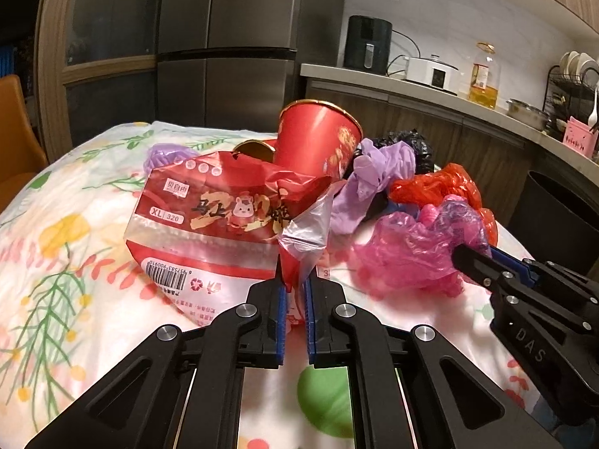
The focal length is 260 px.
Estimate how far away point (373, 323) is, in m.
0.070
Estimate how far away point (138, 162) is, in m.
0.306
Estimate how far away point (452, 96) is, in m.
0.704
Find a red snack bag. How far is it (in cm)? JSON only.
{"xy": [215, 222], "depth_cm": 15.0}
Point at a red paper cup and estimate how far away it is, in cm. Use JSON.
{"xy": [316, 142], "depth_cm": 19.8}
